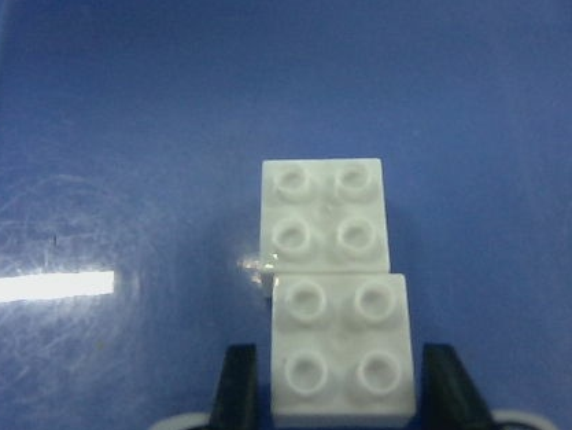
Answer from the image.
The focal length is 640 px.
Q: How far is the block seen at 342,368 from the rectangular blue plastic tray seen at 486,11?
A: 0.140 m
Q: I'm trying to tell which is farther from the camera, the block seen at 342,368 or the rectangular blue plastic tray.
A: the rectangular blue plastic tray
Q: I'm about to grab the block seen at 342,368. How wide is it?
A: 0.032 m
